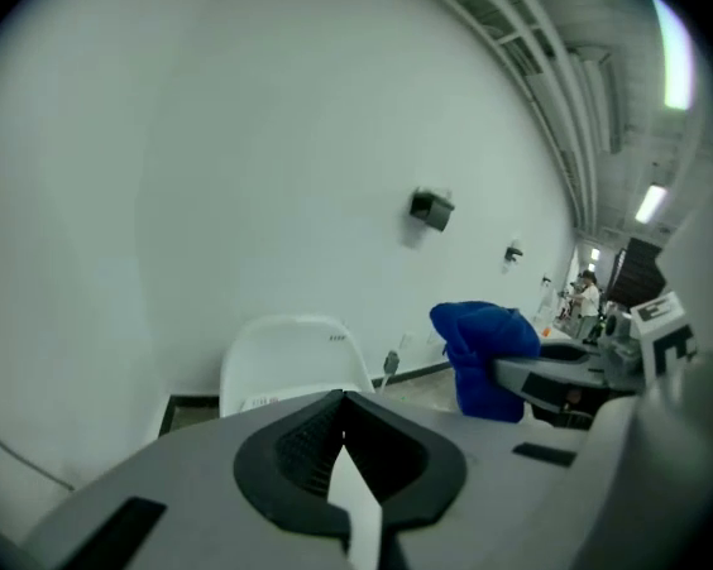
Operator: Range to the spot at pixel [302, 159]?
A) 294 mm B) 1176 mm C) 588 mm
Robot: C
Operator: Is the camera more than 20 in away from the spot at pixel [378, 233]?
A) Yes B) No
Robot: A
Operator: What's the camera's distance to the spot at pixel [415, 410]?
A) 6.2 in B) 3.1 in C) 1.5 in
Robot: B
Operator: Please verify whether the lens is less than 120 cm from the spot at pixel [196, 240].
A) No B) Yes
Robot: B
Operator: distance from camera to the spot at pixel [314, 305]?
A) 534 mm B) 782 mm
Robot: B
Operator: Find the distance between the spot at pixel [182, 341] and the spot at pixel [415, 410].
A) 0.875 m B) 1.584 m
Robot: A
